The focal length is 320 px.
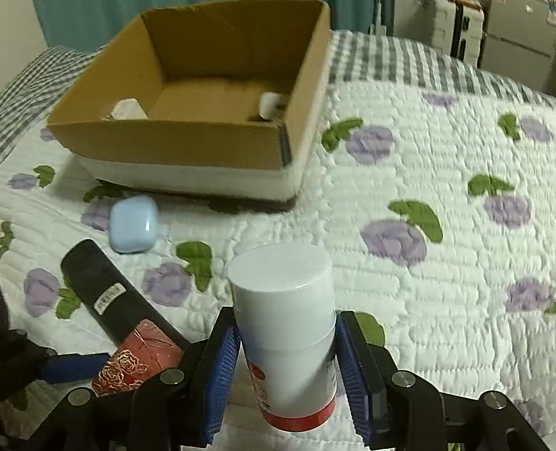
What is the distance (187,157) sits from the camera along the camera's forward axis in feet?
0.711

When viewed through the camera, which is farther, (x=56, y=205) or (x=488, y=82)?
(x=488, y=82)

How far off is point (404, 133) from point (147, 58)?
30.5cm

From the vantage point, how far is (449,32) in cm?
118.9

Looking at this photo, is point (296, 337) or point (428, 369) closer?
point (296, 337)

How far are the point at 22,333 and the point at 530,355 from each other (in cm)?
33.6

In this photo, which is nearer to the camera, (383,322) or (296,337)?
(296,337)

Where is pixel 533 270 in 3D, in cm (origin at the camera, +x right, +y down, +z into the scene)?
(19.9, 3.4, 18.6)

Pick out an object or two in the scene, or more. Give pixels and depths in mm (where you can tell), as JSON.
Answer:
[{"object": "floral quilt", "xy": [468, 276], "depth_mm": 197}, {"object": "cardboard box", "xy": [288, 96]}, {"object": "case", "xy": [134, 360], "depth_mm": 164}]

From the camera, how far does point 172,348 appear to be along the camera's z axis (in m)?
0.177

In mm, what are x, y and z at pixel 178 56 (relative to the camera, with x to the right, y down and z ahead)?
(-124, -210, 341)

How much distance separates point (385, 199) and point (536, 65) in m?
1.718

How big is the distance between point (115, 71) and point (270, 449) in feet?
1.195

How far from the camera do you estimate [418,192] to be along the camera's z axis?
247 mm

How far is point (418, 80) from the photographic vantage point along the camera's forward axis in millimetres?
325

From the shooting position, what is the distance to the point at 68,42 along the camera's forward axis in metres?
0.829

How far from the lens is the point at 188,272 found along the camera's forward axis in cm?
23.6

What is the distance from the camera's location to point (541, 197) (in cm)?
21.6
